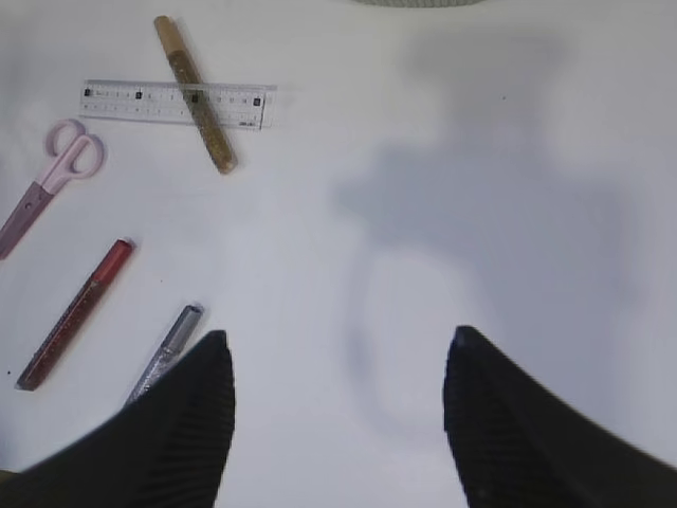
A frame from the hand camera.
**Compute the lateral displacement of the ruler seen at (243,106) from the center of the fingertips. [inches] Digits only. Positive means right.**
-2.3

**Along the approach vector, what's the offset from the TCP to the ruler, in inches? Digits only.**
10.7

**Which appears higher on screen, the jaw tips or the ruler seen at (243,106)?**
the ruler seen at (243,106)

